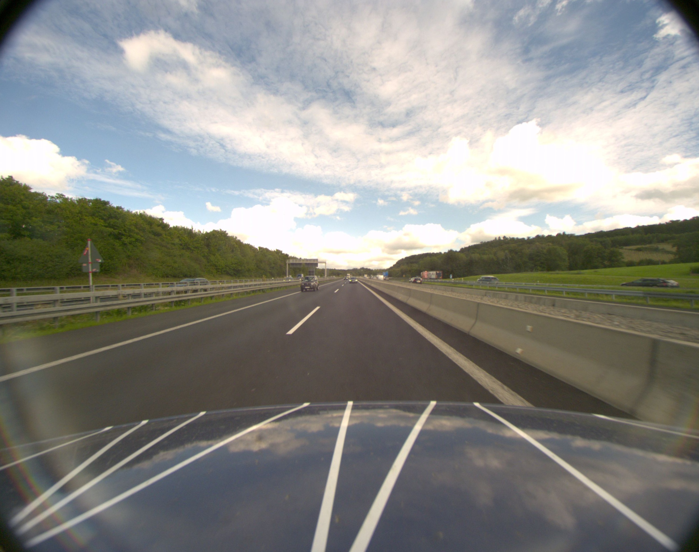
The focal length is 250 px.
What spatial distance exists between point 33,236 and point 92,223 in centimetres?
698

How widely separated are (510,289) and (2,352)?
38.7m

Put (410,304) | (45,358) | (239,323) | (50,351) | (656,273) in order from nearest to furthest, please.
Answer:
1. (45,358)
2. (50,351)
3. (239,323)
4. (410,304)
5. (656,273)

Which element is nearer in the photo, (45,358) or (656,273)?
(45,358)

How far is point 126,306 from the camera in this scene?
10.4 metres

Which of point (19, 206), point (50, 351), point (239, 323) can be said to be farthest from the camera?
point (19, 206)

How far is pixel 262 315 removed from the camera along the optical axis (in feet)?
36.0

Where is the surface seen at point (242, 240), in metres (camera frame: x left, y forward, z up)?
(33.97, 76.68, 12.12)

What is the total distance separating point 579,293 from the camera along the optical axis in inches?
915

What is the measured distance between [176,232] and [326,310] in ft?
173

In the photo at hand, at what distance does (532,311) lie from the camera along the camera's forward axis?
6.85 m

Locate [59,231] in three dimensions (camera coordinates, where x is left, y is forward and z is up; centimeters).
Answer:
(3381, 2846, 552)

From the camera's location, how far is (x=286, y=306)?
1410cm

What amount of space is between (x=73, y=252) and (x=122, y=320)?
2799 centimetres

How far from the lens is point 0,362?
17.4ft

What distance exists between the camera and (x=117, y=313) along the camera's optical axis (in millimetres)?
11266

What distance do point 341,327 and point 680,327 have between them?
7077 millimetres

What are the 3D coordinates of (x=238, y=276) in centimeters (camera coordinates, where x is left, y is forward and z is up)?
(2972, 6492, 60)

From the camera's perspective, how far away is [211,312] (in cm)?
1227

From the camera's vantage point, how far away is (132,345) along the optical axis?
251 inches

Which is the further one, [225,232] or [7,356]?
[225,232]

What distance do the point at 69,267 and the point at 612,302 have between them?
49220 mm
